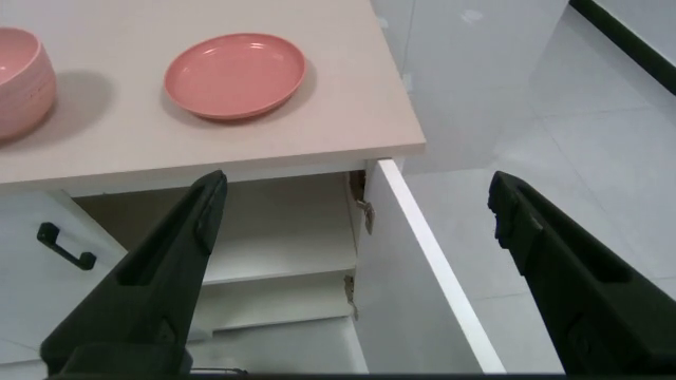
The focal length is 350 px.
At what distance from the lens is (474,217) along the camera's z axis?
4.001ft

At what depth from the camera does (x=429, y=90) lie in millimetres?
1033

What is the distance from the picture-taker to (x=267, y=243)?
699mm

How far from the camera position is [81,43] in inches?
19.37

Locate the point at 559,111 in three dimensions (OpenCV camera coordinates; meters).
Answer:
(1.009, -0.361, 1.531)

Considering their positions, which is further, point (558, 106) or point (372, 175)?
point (558, 106)

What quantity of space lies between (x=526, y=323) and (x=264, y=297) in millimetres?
769

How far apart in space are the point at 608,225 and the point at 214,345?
135.1cm

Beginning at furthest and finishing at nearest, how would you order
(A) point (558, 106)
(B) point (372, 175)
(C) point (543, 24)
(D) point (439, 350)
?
(A) point (558, 106)
(C) point (543, 24)
(B) point (372, 175)
(D) point (439, 350)

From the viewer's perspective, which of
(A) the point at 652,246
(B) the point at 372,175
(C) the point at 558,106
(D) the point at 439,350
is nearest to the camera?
(D) the point at 439,350

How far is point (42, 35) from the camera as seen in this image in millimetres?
510

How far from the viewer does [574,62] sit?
1724 mm

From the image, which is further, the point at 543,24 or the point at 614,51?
the point at 614,51

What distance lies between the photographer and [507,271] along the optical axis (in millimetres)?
1104

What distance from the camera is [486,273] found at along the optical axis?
3.617 feet

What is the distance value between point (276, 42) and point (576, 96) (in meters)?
1.672

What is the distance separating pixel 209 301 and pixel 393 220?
0.712 metres

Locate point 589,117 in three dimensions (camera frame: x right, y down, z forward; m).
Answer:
(1.130, -0.328, 1.506)

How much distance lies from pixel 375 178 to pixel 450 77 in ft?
2.471

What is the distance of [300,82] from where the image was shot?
1.312 ft

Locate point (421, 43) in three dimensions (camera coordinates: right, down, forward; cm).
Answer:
(22.9, -39.0, 90.2)

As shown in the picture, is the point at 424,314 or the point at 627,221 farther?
the point at 627,221

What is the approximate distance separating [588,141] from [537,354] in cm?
95.1
